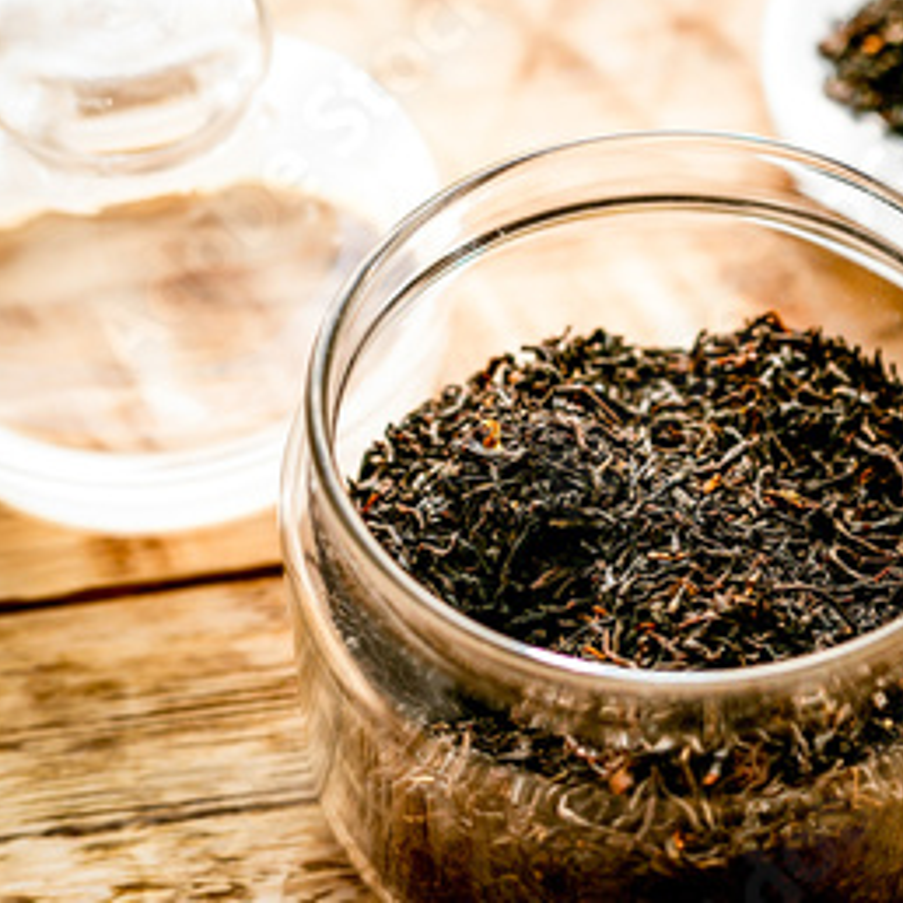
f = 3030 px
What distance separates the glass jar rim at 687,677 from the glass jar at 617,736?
1.5 centimetres
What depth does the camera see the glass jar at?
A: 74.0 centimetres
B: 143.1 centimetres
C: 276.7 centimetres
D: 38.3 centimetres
D: 38.3 centimetres
